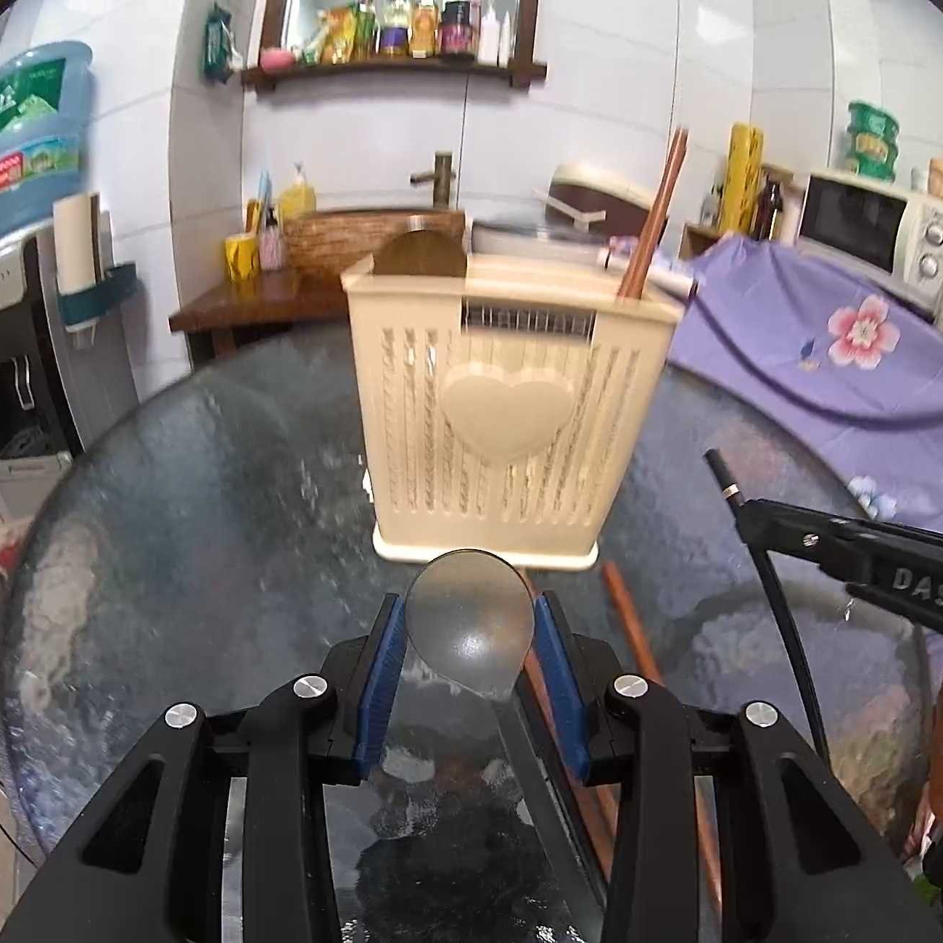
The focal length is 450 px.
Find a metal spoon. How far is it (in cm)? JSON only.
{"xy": [469, 631], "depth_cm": 11.6}
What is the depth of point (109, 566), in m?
0.22
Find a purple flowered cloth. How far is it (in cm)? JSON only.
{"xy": [836, 348], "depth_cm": 59.4}
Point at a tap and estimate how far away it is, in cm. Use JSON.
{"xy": [438, 181], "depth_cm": 89.2}
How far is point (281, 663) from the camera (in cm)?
19.3
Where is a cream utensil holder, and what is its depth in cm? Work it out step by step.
Location: (499, 405)
Endpoints: (361, 403), (642, 418)
Size in pixels = √((642 - 361)² + (418 - 403)²) = 281 px
Real size ≈ 12.6 cm
Depth = focal length · real size / size in pixels = 450 · 12.6 / 281 = 20.2 cm
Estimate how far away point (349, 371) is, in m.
0.46
